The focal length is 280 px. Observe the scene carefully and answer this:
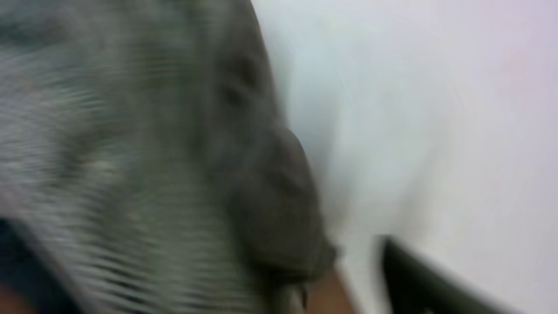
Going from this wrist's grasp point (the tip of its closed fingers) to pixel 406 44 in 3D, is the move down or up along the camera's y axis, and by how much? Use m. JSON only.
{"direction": "up", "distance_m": 0.122}

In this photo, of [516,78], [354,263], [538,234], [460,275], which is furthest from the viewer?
[354,263]

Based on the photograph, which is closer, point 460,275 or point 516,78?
point 516,78

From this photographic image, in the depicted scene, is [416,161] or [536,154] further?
[416,161]

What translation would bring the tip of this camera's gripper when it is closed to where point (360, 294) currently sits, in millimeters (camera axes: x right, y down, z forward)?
(123, 167, 314)

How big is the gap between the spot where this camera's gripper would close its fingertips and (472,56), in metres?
0.199

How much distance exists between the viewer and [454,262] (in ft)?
0.930

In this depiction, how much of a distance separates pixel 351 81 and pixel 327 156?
94 mm

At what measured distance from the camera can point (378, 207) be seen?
31.2 centimetres

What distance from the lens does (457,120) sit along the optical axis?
221 mm

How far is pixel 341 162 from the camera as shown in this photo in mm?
316

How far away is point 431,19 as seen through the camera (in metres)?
0.201

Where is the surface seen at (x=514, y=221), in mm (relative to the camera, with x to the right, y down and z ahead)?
(194, 53, 228)

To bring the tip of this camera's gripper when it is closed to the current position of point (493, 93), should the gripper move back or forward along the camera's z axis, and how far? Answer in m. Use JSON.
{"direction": "forward", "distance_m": 0.102}

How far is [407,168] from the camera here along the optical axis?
26.8 centimetres

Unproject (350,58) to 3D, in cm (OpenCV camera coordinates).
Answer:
(6.7, -8.7, 25.3)

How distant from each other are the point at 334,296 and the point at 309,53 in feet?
1.068

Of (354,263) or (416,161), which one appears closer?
(416,161)

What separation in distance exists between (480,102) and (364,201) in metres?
0.157

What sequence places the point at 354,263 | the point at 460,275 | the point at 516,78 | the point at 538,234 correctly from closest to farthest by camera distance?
1. the point at 516,78
2. the point at 538,234
3. the point at 460,275
4. the point at 354,263

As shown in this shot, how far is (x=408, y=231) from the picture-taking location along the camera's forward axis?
30.1 centimetres

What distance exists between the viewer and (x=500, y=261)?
25.3 cm

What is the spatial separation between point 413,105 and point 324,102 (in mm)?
87

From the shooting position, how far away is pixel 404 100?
24.0cm

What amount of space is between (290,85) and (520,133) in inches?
7.99

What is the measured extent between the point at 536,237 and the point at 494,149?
0.083 meters

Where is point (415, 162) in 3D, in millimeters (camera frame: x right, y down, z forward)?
(128, 6, 259)
